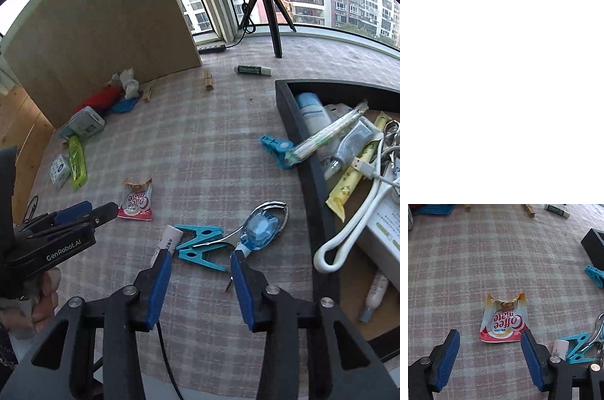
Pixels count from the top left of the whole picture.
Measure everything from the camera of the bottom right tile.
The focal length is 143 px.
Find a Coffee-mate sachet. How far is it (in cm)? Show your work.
Pixel: (505, 323)
Opposite edges: (503, 300), (504, 342)
Apparent size = √((504 - 503)² + (342 - 300)²) = 42 px
Real size ≈ 4.9 cm
Depth = focal length × real size / apparent size = 143 × 4.9 / 42 = 16.7 cm
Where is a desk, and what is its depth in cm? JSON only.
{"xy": [470, 258], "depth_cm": 20.1}
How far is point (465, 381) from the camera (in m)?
0.139
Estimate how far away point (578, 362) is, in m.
0.147
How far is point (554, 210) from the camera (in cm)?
27.6
